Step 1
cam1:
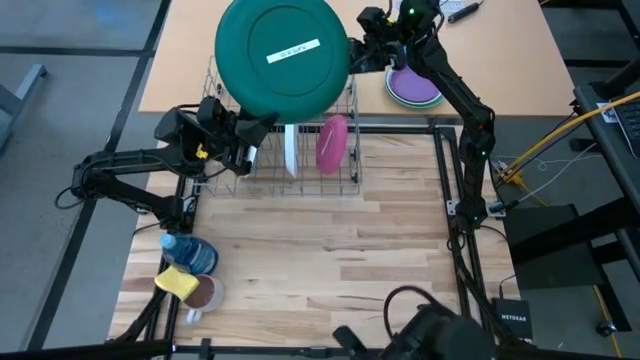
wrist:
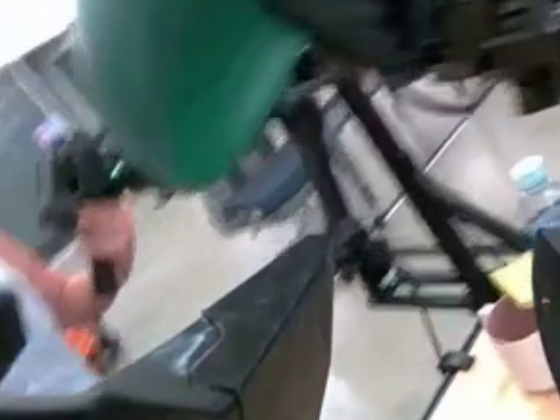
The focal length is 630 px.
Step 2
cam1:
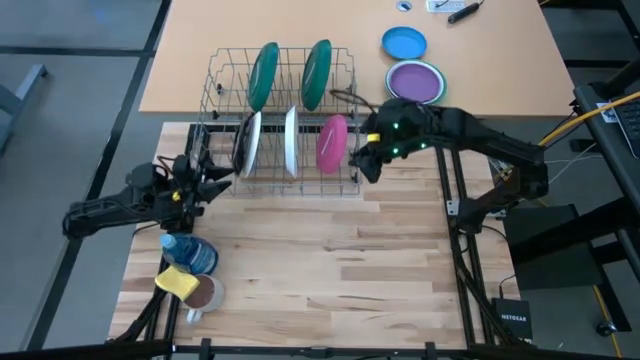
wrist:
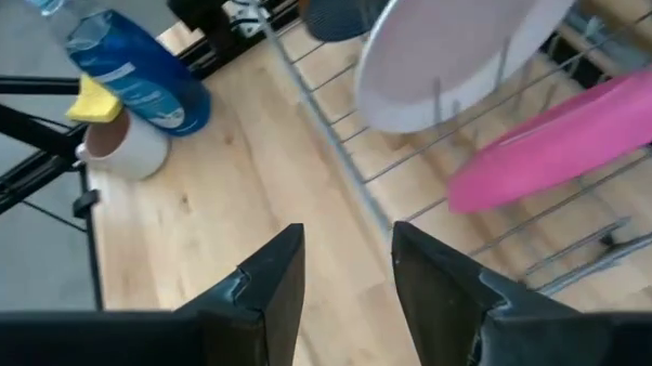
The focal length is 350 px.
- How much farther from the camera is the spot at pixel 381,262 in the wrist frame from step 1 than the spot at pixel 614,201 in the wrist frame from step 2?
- 28 in
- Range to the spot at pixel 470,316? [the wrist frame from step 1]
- roughly 38 in
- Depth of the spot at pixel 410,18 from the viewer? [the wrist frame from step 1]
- roughly 11 in
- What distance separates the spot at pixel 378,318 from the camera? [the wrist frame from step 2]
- roughly 16 in
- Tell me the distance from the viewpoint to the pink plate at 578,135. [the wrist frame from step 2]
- roughly 8 in
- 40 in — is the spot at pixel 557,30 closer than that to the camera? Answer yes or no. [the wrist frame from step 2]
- yes
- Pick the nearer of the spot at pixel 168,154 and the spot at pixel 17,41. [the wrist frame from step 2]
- the spot at pixel 168,154
